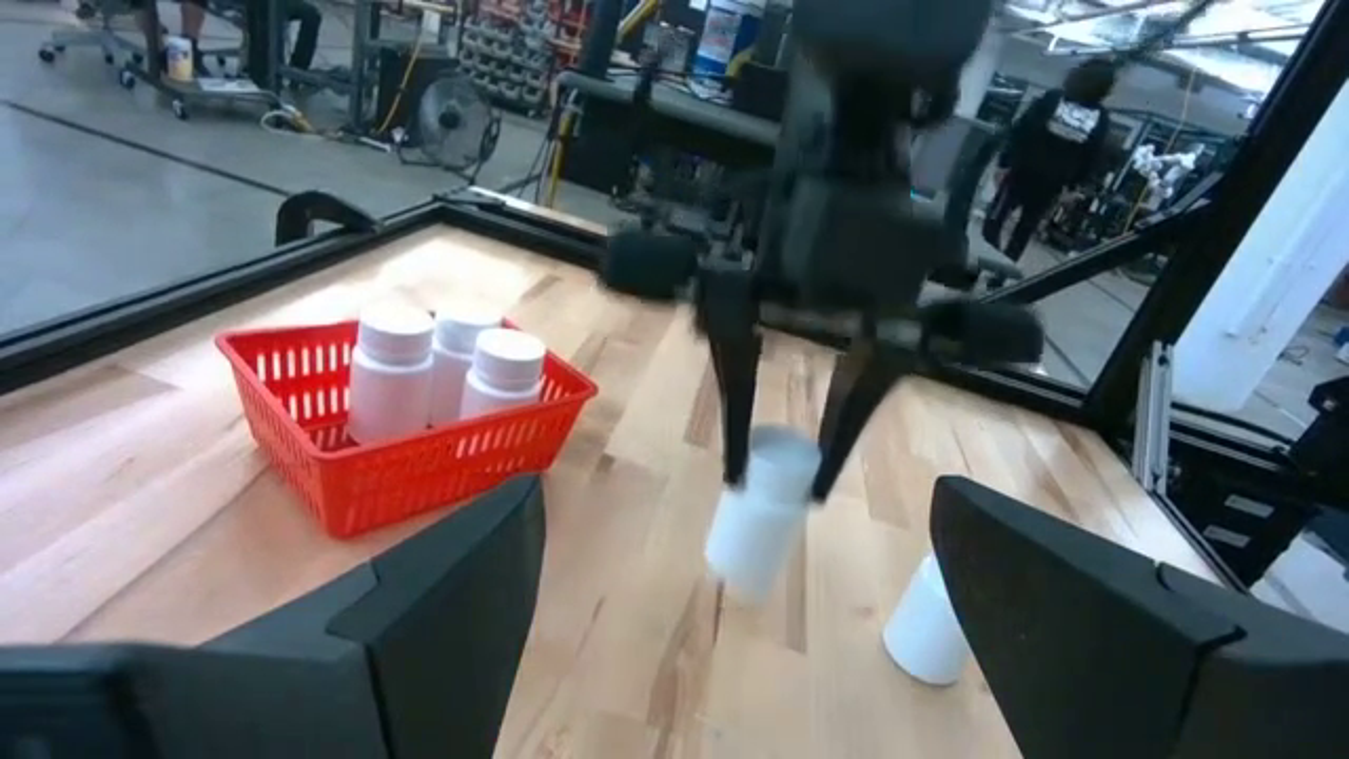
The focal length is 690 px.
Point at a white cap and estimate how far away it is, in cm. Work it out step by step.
Location: (509, 355)
Edge pixels: (474, 352), (542, 366)
Span in pixels = sqrt((542 - 474)^2 + (366 - 352)^2) = 69 px
Real span ≈ 3.4 cm
Distance from the camera = focal length * real span / span in pixels = 690 * 3.4 / 69 = 34.0 cm
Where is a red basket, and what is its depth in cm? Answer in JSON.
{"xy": [367, 485], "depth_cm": 29.3}
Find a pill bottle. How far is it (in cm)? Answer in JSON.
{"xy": [390, 355], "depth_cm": 33.5}
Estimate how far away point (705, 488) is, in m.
0.420
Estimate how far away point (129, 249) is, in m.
2.225
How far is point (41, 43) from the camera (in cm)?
375.5
